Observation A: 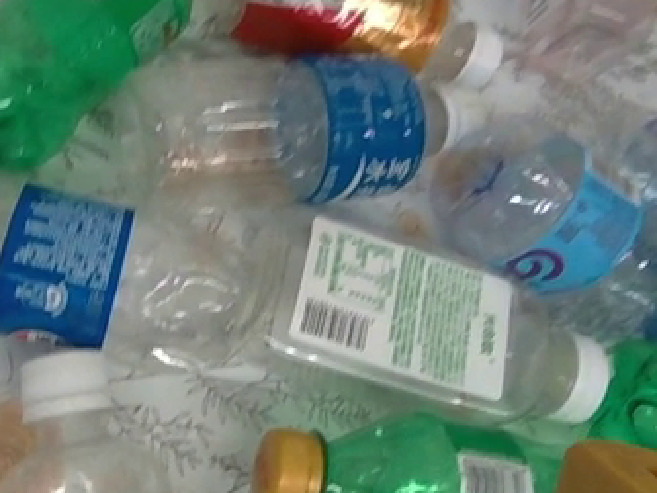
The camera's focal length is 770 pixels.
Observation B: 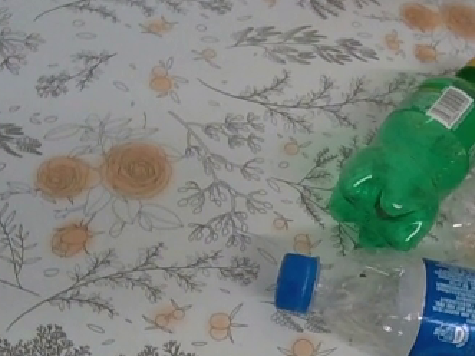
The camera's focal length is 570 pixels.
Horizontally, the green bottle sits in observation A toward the left.
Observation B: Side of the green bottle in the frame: right.
